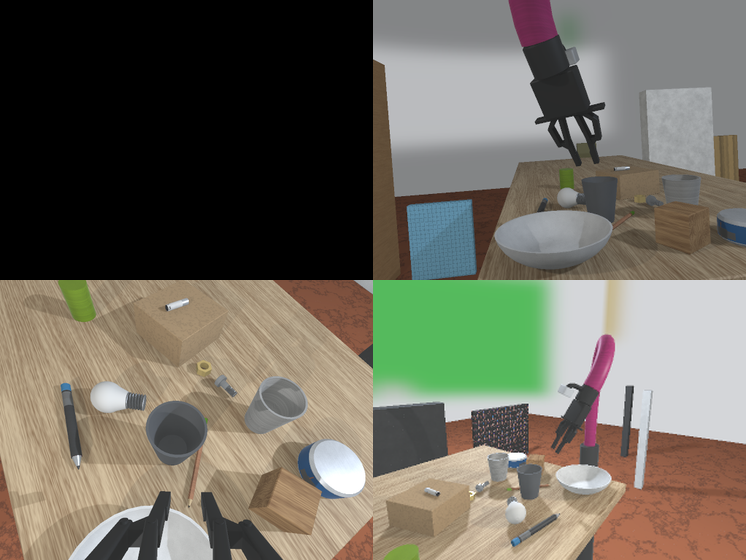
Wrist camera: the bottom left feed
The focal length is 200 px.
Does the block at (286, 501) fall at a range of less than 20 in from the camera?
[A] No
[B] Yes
[B] Yes
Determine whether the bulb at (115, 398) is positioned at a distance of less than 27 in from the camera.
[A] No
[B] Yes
[B] Yes
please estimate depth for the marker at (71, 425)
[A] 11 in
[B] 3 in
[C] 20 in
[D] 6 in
[A] 11 in
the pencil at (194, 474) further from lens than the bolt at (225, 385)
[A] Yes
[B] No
[B] No
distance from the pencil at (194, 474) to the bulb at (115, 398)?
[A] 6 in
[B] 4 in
[A] 6 in
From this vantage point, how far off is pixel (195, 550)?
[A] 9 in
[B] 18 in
[A] 9 in
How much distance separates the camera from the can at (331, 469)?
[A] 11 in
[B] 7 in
[A] 11 in
